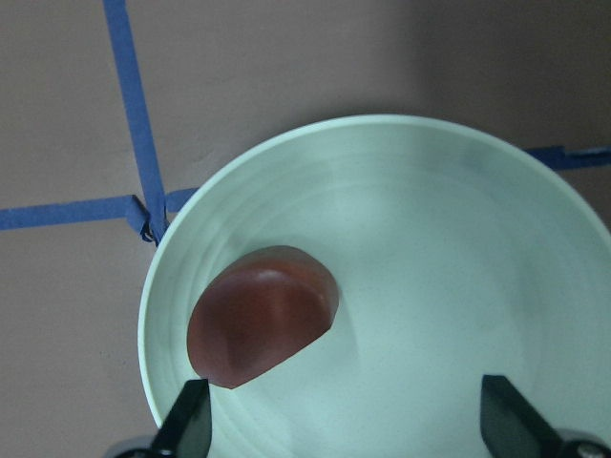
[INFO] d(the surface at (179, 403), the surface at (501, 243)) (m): 0.136
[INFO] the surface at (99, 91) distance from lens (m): 0.195
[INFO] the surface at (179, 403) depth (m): 0.128
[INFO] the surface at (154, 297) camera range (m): 0.184
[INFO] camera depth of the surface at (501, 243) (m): 0.183
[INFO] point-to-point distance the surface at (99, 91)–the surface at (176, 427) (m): 0.150
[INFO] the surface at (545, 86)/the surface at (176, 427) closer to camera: surface at (176, 427)
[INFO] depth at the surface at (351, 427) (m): 0.210
